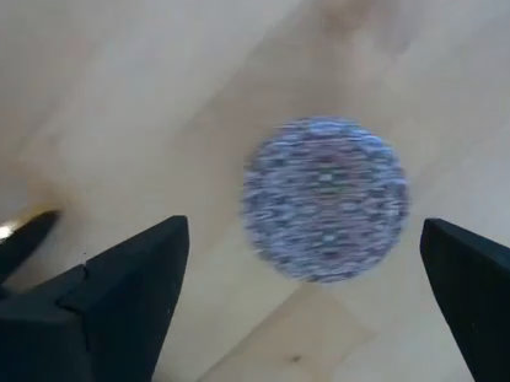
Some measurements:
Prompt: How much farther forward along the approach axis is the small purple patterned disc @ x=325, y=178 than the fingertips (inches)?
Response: Estimated 1.5 inches.

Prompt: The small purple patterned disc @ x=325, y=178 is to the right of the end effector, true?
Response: Yes.

